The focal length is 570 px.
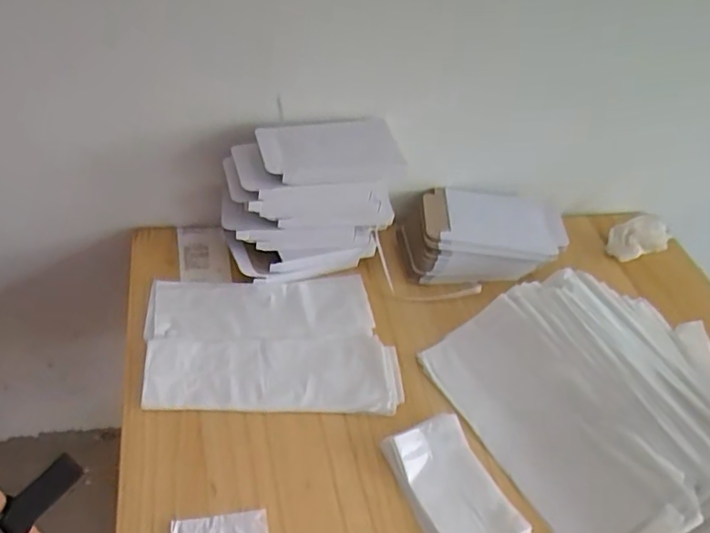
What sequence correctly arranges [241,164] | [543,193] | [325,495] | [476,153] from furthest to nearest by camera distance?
[543,193], [476,153], [241,164], [325,495]

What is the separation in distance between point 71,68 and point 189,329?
282 millimetres

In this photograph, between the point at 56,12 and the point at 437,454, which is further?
the point at 437,454

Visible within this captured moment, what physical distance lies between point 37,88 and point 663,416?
689 millimetres

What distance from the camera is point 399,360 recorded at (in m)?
0.641

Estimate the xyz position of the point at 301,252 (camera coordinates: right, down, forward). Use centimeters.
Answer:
(-6.5, -1.7, 67.3)

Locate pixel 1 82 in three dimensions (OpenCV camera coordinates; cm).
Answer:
(-36.2, -18.8, 55.5)

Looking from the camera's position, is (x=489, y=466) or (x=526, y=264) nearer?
(x=489, y=466)

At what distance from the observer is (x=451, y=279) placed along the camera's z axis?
71.3 cm

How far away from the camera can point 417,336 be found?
0.660m

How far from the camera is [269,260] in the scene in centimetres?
66.0

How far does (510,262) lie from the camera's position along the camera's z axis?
0.718 m

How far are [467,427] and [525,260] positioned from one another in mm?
236

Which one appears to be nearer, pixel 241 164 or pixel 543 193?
pixel 241 164

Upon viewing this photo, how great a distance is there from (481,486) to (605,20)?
1.350 ft

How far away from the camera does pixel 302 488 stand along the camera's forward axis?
518mm

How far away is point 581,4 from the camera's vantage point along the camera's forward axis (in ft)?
1.396

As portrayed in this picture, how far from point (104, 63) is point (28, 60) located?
9.2cm

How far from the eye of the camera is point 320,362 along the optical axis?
0.606 metres

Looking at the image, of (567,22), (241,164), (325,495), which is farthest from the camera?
(241,164)

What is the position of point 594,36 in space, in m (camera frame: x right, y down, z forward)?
(0.200, -0.192, 0.495)

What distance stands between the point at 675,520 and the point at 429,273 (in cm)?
33.8

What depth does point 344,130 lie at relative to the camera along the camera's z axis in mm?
635
